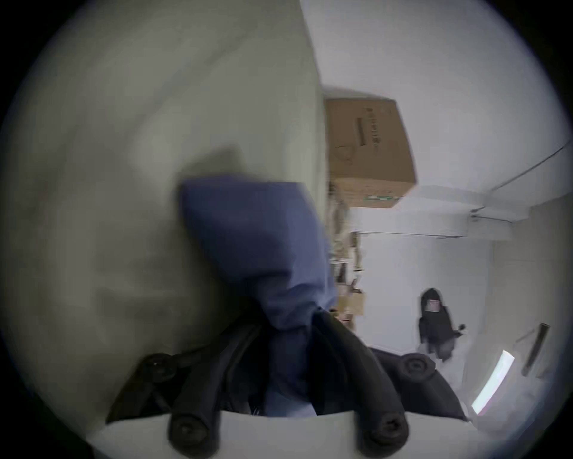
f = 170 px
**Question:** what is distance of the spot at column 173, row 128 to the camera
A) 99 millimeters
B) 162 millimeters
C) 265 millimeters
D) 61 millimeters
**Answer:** D)

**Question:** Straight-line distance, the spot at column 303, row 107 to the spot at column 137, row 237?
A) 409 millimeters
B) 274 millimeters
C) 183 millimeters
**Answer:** A)

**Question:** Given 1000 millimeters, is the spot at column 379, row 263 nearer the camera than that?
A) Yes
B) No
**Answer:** B)

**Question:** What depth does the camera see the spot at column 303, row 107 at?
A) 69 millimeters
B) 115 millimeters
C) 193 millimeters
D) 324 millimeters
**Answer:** D)

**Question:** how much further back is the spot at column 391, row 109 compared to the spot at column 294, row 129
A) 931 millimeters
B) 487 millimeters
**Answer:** B)

